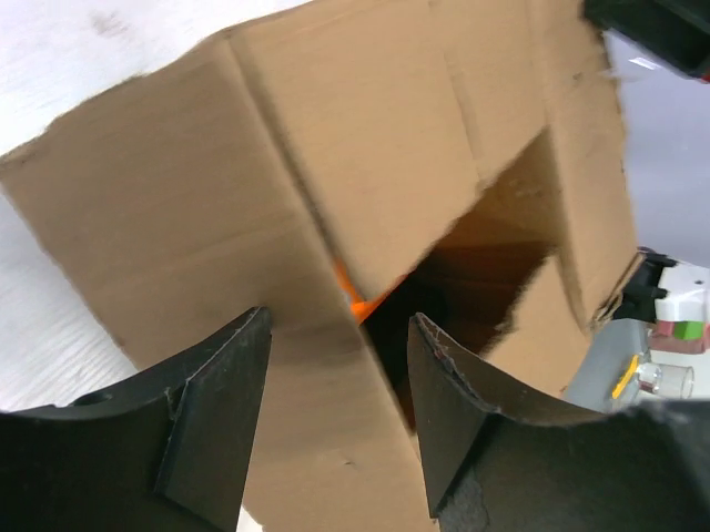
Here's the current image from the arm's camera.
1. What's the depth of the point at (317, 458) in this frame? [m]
0.182 metres
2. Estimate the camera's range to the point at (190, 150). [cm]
12.3 centimetres
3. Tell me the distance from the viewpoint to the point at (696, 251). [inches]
31.5 inches
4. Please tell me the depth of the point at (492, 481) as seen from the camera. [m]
0.061 metres
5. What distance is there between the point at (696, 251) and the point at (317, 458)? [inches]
35.6 inches
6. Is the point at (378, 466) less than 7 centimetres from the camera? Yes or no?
No
